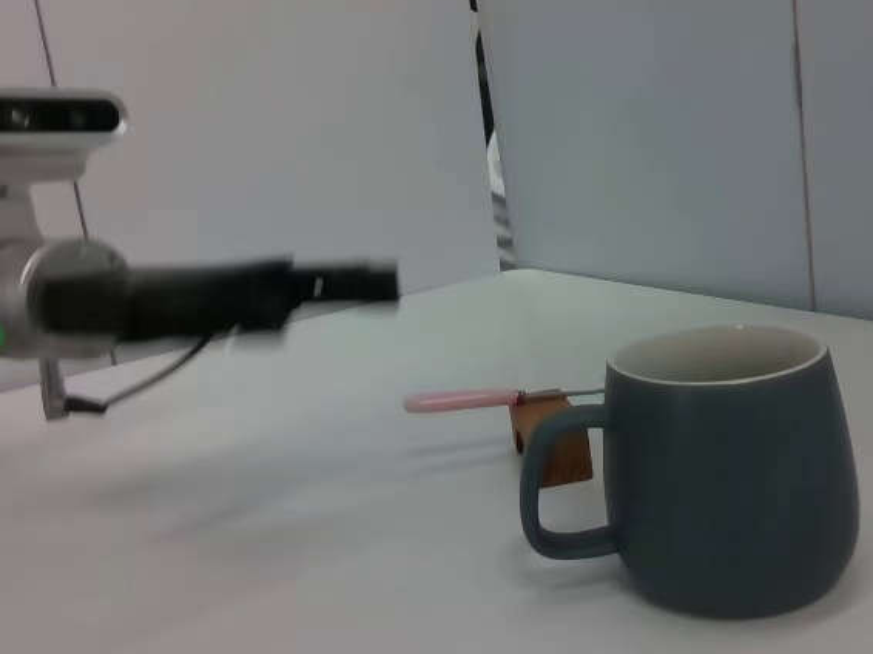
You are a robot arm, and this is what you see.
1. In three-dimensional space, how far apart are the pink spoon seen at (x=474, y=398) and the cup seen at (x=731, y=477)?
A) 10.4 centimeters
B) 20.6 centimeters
B
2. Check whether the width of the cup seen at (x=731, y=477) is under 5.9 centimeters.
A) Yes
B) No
B
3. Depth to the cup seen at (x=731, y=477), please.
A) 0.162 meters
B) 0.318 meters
B
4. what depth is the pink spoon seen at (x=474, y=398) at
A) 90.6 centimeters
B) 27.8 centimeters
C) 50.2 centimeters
C
